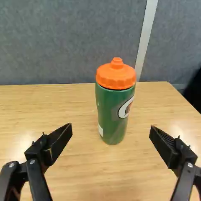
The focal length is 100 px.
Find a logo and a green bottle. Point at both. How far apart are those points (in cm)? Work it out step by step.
Logo: pixel (125, 108), depth: about 19.2 cm
Green bottle: pixel (108, 102), depth: about 17.8 cm
Difference in the image plane: about 3.3 cm
Depth difference = 19.2 - 17.8 = 1.4 cm
Total distance = sqrt(difference in the image plane^2 + depth difference^2) = sqrt(3.3^2 + 1.4^2) = 3.6 cm
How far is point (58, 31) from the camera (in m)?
0.388
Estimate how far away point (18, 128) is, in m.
0.309
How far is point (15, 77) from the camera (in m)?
0.487
